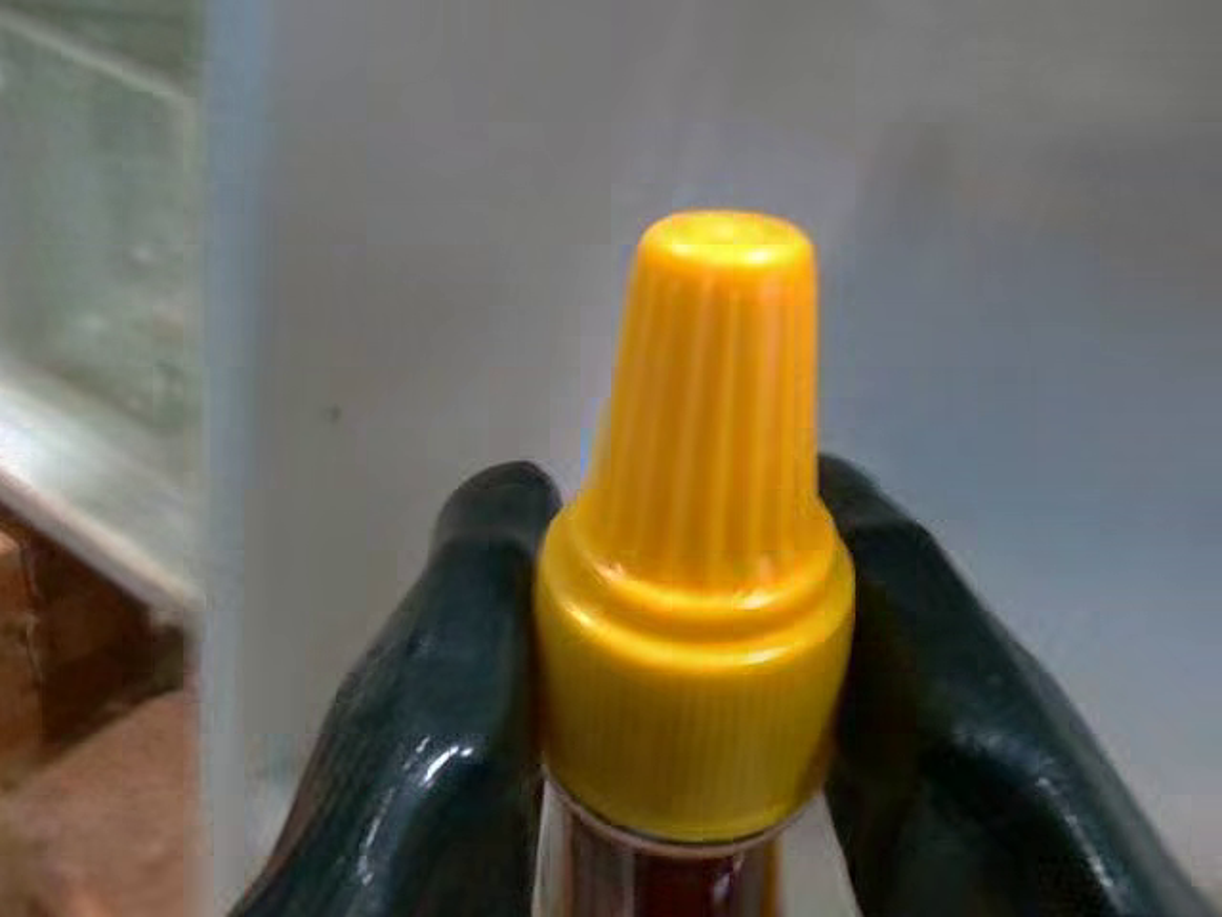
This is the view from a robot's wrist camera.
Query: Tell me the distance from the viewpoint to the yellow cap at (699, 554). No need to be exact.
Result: Somewhere near 0.06 m.
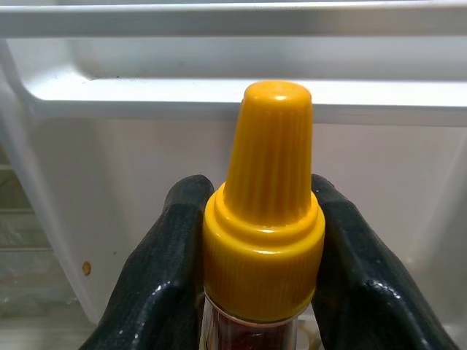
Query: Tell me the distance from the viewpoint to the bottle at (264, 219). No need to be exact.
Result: Somewhere near 0.06 m.
